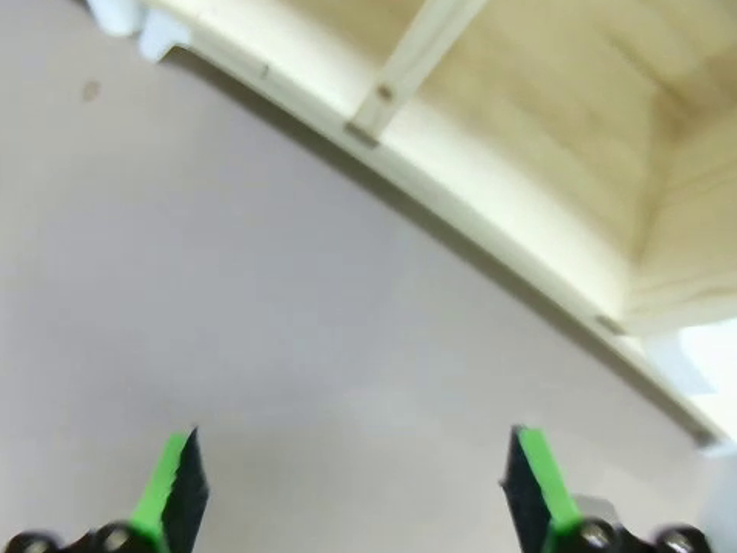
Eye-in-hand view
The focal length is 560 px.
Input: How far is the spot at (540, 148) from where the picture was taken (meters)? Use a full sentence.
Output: The range from the camera to the spot at (540, 148) is 0.323 metres.
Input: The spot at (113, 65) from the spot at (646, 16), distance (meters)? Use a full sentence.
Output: The segment joining the spot at (113, 65) and the spot at (646, 16) has a length of 0.357 metres.
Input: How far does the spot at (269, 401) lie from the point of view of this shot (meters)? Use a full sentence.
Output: From the viewpoint of this photo, the spot at (269, 401) is 0.317 metres away.
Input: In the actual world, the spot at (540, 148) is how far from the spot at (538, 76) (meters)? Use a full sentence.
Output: The spot at (540, 148) and the spot at (538, 76) are 0.053 metres apart.
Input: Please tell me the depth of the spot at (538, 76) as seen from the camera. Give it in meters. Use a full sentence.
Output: The depth of the spot at (538, 76) is 0.335 metres.
